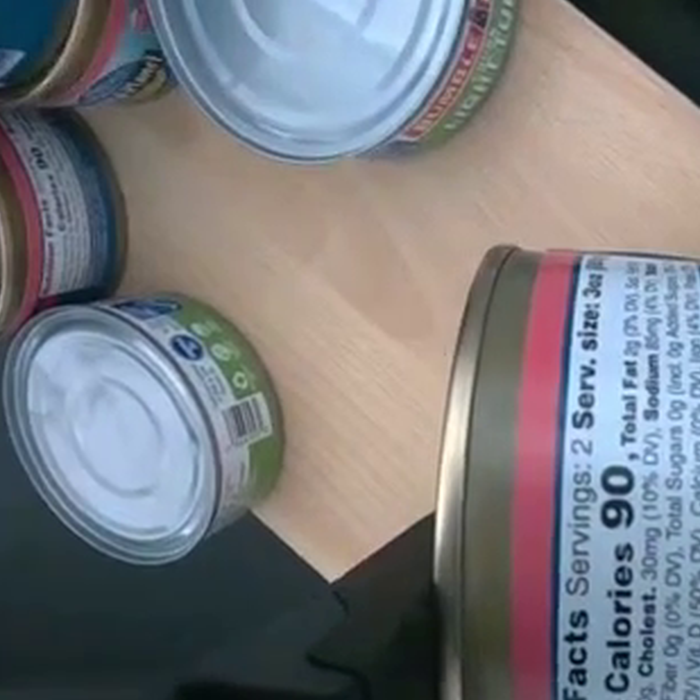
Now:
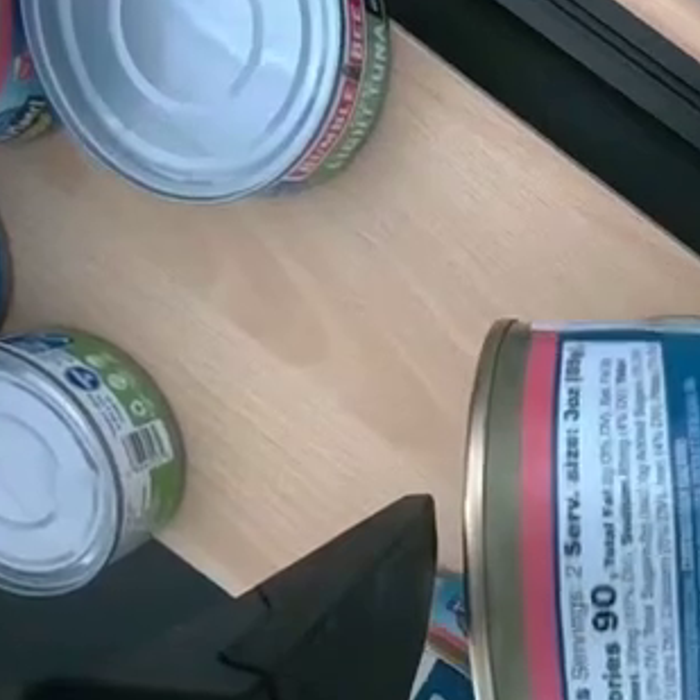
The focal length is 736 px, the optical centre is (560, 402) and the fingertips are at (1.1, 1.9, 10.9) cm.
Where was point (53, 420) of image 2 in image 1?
[157, 389]
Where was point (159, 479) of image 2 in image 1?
[258, 454]
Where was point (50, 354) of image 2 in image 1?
[158, 321]
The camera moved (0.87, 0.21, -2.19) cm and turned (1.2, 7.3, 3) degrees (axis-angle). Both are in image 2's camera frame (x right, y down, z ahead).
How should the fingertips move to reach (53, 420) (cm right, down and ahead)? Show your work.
Same point in image 1: (157, 389)
Lens distortion: small, but the point shifts too little to triangulate reliably
Depth by eye ~ 22.0 cm
Right of the camera ~ -15.4 cm
Down from the camera ~ 0.5 cm
From the fingertips = (right, down, depth) - fingertips = (-15.4, 0.5, 22.0) - (1.1, 1.9, 10.9) = (-16.5, -1.4, 11.1) cm
Between the fingers? no
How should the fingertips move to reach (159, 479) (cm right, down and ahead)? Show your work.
Same point in image 1: (258, 454)
Lens distortion: small, but the point shifts too little to triangulate reliably
Depth by eye ~ 23.8 cm
Right of the camera = (x - centre x) * depth / focal length = (159 - 560) * 23.8 / 736 = -13.0 cm
Down from the camera = (y - centre y) * depth / focal length = (479 - 402) * 23.8 / 736 = 2.5 cm
From the fingertips = (right, down, depth) - fingertips = (-13.0, 2.5, 23.8) - (1.1, 1.9, 10.9) = (-14.1, 0.6, 12.9) cm
Between the fingers? no
